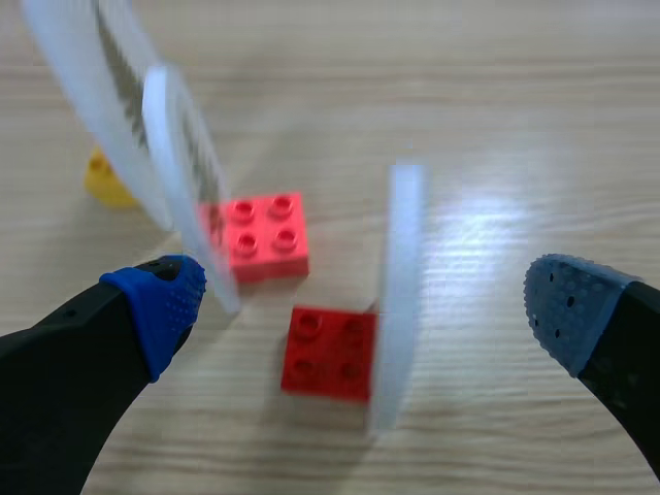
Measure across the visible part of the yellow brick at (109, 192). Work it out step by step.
Physical span ≈ 2.6 cm
Edges: (88, 162), (121, 209)
Span in the image = √((121 - 88)² + (209 - 162)²) = 57 px
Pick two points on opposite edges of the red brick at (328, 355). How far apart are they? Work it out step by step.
Physical span ≈ 3.2 cm
Edges: (324, 396), (334, 309)
Span in the image = √((334 - 324)² + (396 - 309)²) = 88 px
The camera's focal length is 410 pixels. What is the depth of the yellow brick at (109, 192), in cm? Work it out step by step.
Distance = focal length · physical span / span in the image = 410 · 2.6 / 57 = 18.7 cm
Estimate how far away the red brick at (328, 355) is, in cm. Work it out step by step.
Distance = focal length · physical span / span in the image = 410 · 3.2 / 88 = 14.9 cm
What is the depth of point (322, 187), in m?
0.206
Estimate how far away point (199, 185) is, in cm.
12.8
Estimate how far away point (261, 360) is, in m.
0.168
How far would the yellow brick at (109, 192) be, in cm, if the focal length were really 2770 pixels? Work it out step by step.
Distance = focal length · physical span / span in the image = 2770 · 2.6 / 57 = 126.4 cm
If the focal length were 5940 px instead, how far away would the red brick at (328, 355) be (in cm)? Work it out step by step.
Distance = focal length · physical span / span in the image = 5940 · 3.2 / 88 = 216.0 cm
